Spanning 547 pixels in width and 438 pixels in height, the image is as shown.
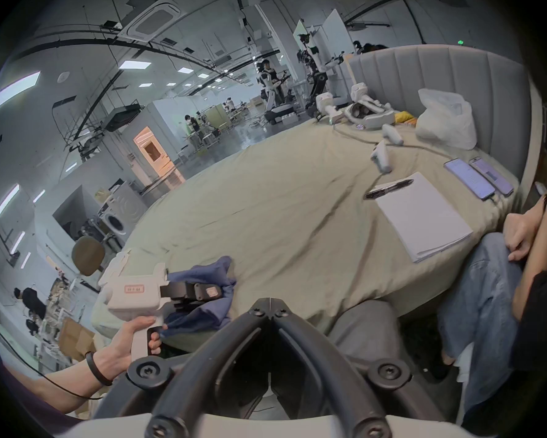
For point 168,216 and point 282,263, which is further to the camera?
point 168,216

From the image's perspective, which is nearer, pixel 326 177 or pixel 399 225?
pixel 399 225

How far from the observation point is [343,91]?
280.2cm

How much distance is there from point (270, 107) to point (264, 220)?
4050mm

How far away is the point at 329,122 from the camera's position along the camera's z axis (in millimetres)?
850

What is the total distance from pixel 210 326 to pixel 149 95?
866.0 cm

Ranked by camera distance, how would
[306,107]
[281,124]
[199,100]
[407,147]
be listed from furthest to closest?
[199,100] → [281,124] → [306,107] → [407,147]

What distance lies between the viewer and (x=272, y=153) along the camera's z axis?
82.4 centimetres

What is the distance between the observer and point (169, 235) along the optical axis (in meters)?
0.66

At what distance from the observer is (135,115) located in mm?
4775

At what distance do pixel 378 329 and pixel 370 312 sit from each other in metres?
0.03

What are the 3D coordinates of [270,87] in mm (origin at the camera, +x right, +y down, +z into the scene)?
(-53, -2871, 3124)

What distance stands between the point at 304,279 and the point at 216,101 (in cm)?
786.9

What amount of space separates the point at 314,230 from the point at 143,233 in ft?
3.31

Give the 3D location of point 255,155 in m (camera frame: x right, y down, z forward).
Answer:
(-0.097, -0.351, 0.917)

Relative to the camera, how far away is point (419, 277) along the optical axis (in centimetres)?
19.7

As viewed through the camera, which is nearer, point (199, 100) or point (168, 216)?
point (168, 216)

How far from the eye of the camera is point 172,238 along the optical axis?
62.1 centimetres

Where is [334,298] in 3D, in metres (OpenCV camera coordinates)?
(0.095, 0.122, 0.241)

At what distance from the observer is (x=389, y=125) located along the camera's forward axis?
0.49 metres

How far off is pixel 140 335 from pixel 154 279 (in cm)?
10.3

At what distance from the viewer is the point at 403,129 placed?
0.51 m

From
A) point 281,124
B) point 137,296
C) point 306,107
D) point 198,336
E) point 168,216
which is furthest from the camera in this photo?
point 281,124
